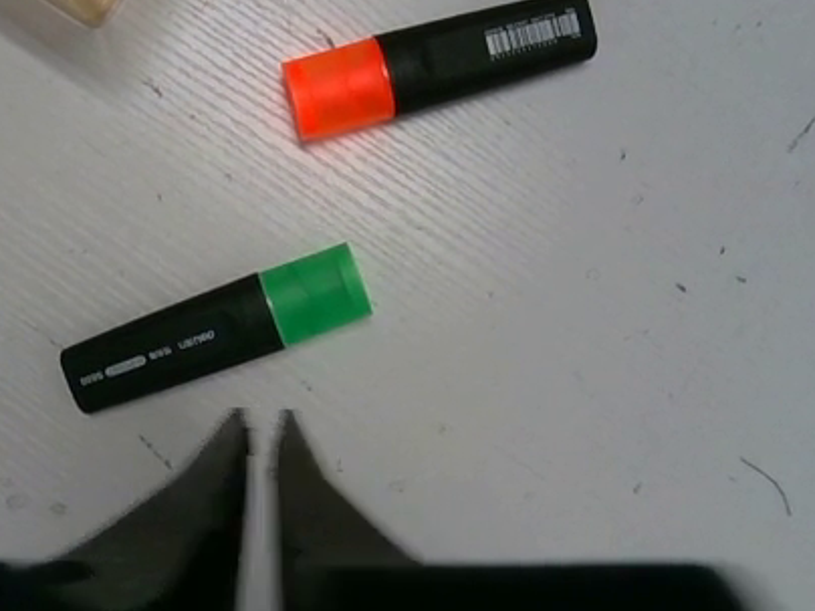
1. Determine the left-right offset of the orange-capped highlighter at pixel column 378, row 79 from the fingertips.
It's 1.3 in right.
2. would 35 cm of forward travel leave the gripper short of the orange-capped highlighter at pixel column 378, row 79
No.
